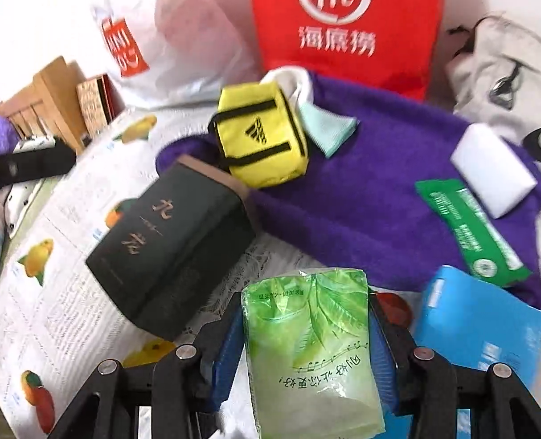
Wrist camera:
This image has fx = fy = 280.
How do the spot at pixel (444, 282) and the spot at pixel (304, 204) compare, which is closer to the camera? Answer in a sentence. Of the spot at pixel (304, 204) and the spot at pixel (444, 282), the one nearer the lens is the spot at pixel (444, 282).
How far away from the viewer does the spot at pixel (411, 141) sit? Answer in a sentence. The z-distance from the camera to the spot at pixel (411, 141) is 26.6 cm.
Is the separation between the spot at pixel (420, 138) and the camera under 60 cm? yes
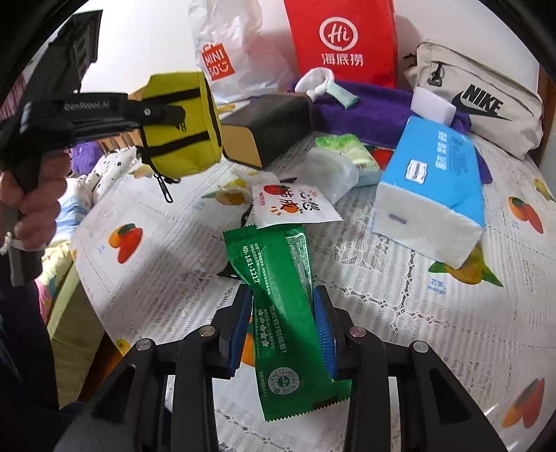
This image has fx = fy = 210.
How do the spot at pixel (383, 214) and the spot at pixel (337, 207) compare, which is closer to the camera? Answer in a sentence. Of the spot at pixel (337, 207) and the spot at pixel (383, 214), the one nearer the lens is the spot at pixel (383, 214).
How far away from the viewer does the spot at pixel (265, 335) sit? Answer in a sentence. The z-distance from the camera to the spot at pixel (265, 335) is 10.5 cm.
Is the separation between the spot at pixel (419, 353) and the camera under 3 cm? no
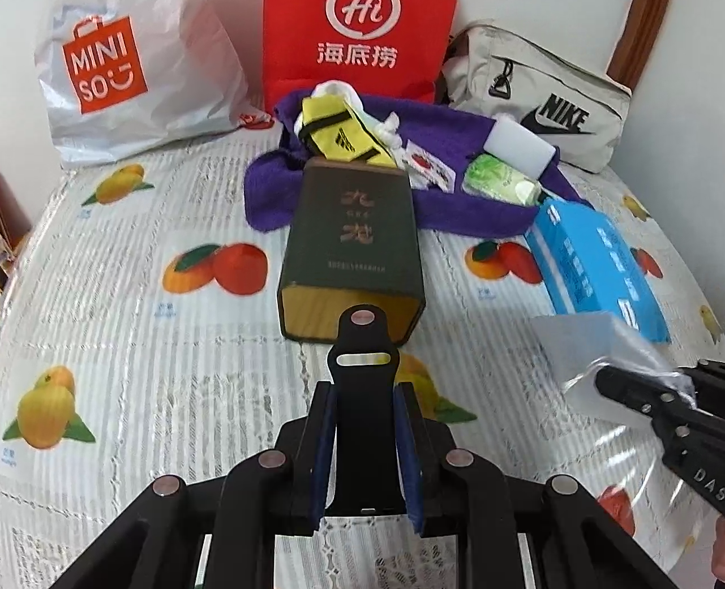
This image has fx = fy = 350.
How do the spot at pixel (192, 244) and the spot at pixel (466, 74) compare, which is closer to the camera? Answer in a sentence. Of the spot at pixel (466, 74) and the spot at pixel (192, 244), the one nearer the lens is the spot at pixel (192, 244).
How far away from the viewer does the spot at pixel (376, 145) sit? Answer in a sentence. The z-distance from the camera to the spot at pixel (376, 145) is 31.5 cm.
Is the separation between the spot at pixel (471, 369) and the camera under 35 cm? yes
